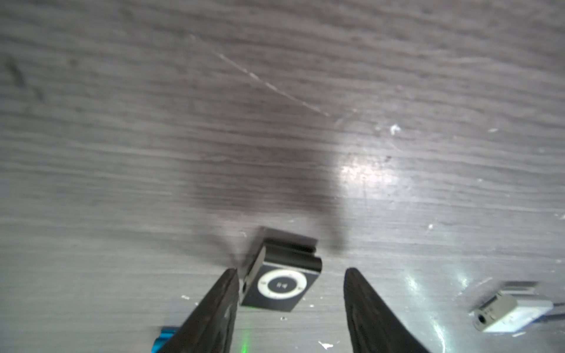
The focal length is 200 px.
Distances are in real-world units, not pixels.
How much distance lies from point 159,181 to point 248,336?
0.444 ft

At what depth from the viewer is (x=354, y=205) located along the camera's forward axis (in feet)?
0.270

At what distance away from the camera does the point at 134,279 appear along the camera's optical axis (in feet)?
0.319

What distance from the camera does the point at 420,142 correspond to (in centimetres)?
6.9

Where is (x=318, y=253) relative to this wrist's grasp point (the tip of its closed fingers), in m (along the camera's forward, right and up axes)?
(0.003, 0.015, 0.012)

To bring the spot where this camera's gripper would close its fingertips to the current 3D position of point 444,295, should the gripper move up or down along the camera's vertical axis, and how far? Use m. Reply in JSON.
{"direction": "down", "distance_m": 0.030}

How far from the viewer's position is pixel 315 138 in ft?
0.212

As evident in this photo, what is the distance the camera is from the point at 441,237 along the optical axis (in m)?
0.099

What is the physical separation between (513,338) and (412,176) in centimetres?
26.2

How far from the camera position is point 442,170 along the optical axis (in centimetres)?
7.6

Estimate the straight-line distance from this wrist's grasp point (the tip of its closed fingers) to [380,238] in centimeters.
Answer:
4.9

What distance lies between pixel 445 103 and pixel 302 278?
0.082m

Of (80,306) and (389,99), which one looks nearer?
(389,99)

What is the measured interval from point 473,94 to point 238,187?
81 millimetres

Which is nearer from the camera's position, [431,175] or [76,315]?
[431,175]

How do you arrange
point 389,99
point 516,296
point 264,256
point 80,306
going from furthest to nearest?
point 516,296 → point 80,306 → point 264,256 → point 389,99

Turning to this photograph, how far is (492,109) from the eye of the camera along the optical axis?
0.210 feet

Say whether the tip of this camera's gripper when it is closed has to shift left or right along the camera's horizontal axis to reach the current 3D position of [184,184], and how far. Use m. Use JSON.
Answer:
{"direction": "left", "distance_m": 0.037}

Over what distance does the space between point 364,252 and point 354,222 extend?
23 mm

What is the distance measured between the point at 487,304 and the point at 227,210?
0.641ft

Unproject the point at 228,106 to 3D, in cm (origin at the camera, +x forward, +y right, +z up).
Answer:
(5.7, -1.7, 1.7)

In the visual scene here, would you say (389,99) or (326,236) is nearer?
(389,99)

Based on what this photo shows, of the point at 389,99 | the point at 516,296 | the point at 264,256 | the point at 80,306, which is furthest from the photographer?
the point at 516,296

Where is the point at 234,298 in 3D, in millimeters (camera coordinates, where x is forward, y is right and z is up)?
(90, -24, -55)

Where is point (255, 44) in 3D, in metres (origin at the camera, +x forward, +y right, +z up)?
(0.050, -0.008, 0.030)

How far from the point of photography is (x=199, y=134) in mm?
61

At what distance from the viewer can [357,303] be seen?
0.234ft
